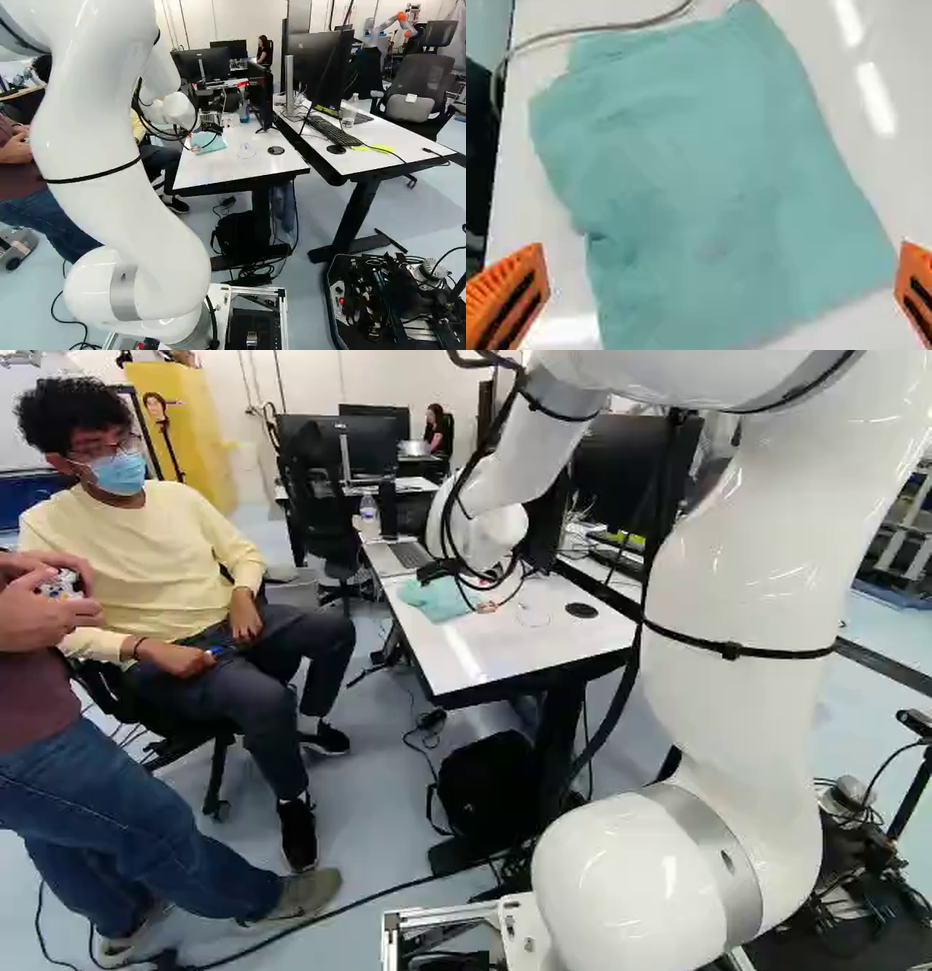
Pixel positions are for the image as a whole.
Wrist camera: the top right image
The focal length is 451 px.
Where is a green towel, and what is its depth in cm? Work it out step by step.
Pixel: (709, 185)
Edge pixels: (577, 229), (828, 133)
Size in pixels = sqrt((828 - 577)^2 + (229 - 133)^2) = 269 px
Physical size: about 17.0 cm
Distance from the camera = focal length * physical size / size in pixels = 451 * 17.0 / 269 = 28.5 cm
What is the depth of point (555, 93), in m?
0.325
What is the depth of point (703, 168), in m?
0.277
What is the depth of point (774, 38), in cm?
33.3
